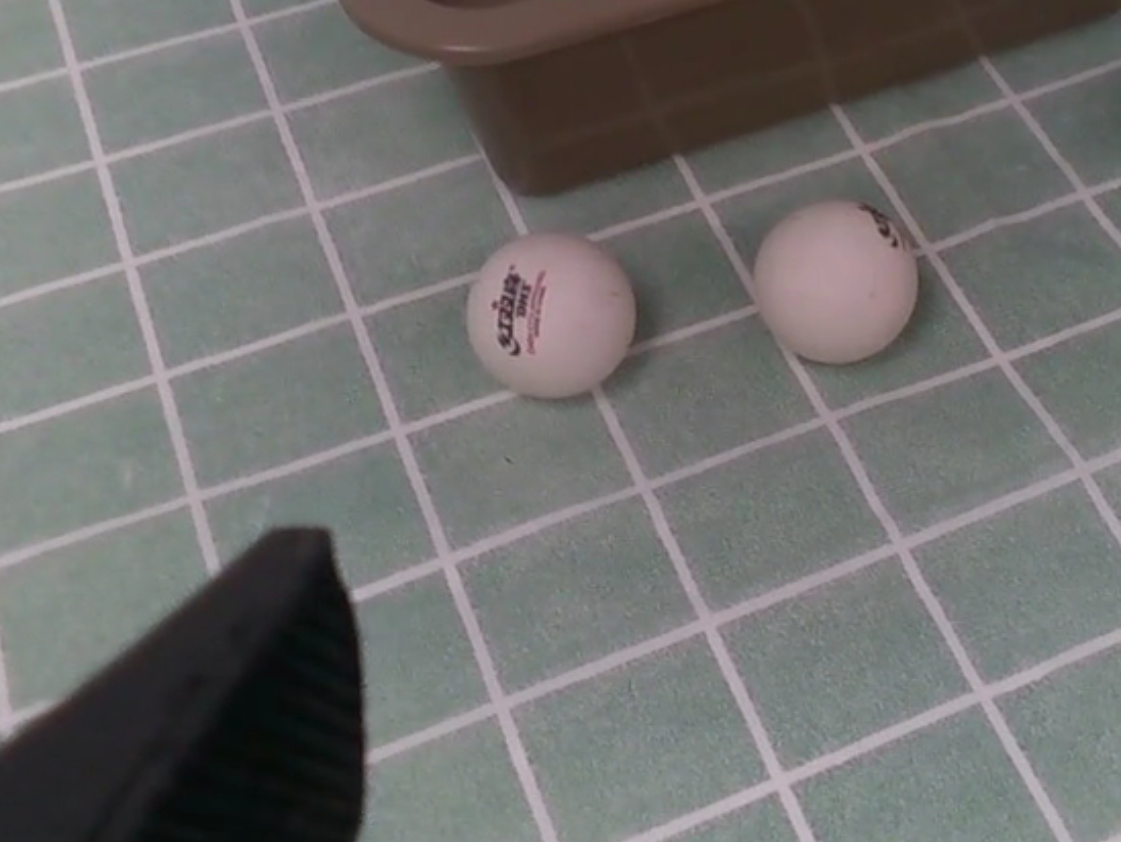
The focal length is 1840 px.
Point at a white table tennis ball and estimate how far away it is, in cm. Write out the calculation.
Position in the image: (554, 313)
Edge pixels: (466, 316), (636, 316)
Size in pixels = 636 − 466 = 170 px
Physical size ≈ 3.9 cm
Distance from the camera = focal length × physical size ÷ size in pixels = 1840 × 3.9 ÷ 170 = 42.2 cm
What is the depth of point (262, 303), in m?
0.464
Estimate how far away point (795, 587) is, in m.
0.411
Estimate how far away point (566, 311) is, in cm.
42.0
